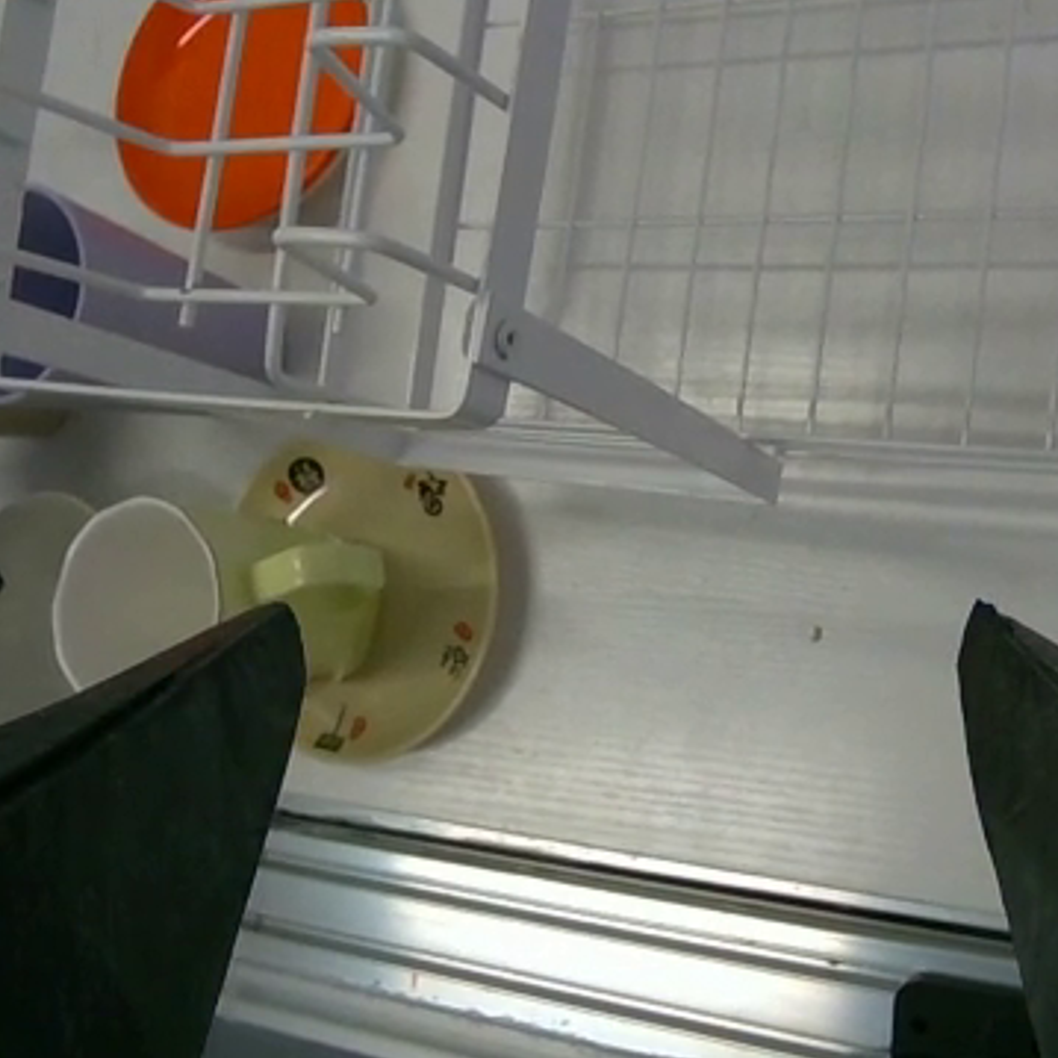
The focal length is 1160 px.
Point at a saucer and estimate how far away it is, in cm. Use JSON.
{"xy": [408, 602], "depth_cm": 50.9}
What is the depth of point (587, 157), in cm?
49.7
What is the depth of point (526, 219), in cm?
22.9
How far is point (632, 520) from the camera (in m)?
0.48
